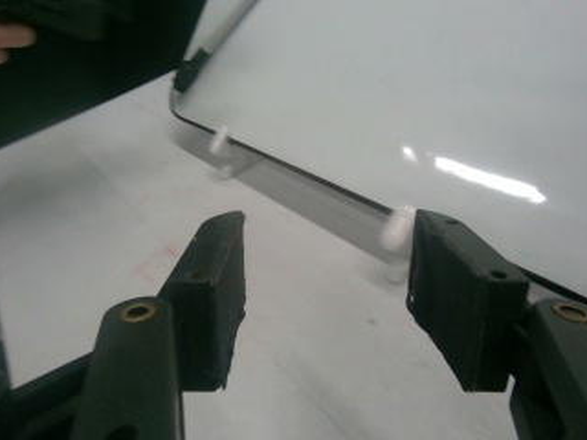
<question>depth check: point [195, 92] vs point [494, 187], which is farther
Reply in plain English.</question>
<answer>Looks like point [195, 92].</answer>
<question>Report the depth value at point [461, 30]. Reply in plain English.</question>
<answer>Around 7.6 in.</answer>
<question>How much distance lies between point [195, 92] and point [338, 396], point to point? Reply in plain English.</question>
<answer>Around 11.0 in.</answer>
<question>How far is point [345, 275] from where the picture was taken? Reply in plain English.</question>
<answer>Roughly 8.4 in from the viewpoint.</answer>
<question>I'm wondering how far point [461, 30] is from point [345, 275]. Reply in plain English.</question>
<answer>approx 5.3 in</answer>
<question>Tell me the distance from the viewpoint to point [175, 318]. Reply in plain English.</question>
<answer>I'd estimate 2.8 in.</answer>
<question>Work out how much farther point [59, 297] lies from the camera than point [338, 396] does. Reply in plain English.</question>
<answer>Close to 3.5 in.</answer>
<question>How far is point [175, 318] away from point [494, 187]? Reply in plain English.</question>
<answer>That's roughly 5.7 in.</answer>
